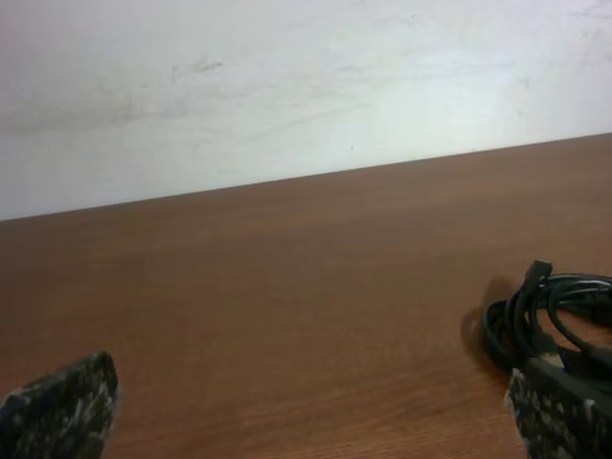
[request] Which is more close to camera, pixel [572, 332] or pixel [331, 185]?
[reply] Pretty sure it's pixel [572, 332].
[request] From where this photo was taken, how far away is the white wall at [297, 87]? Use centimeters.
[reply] I'd say 57.0 centimeters.
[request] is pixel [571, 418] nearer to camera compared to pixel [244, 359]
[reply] Yes.
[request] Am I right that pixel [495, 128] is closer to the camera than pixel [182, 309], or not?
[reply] No.
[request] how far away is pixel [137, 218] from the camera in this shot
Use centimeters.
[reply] It's roughly 57.6 centimeters from the lens.
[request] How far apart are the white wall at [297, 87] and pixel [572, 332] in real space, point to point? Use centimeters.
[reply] Estimated: 44.1 centimeters.
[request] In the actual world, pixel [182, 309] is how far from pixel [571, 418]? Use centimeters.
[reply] That's roughly 36.0 centimeters.
